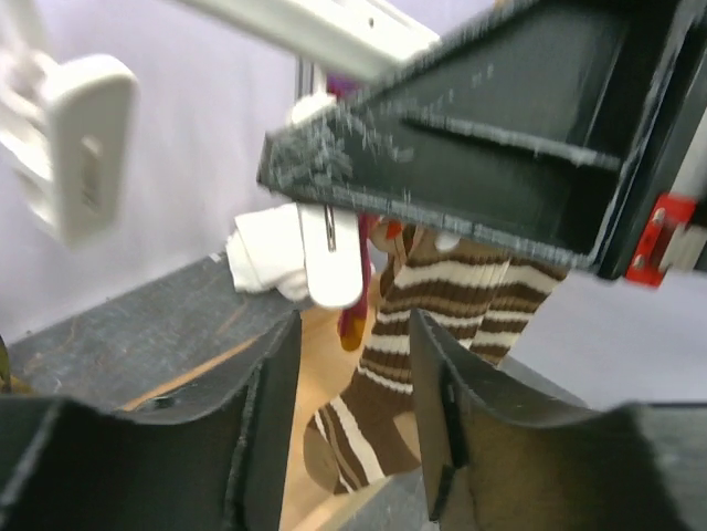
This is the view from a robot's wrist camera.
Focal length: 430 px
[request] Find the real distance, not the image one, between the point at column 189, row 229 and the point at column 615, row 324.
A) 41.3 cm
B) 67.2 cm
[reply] B
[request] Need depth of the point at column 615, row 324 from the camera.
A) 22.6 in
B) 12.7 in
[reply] A
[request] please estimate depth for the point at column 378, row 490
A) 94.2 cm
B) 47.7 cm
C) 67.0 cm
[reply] B
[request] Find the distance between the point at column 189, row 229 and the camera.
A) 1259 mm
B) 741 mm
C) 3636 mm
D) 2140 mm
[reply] B
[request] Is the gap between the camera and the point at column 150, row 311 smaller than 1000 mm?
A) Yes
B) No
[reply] A
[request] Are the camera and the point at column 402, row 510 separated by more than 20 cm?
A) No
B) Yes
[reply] B
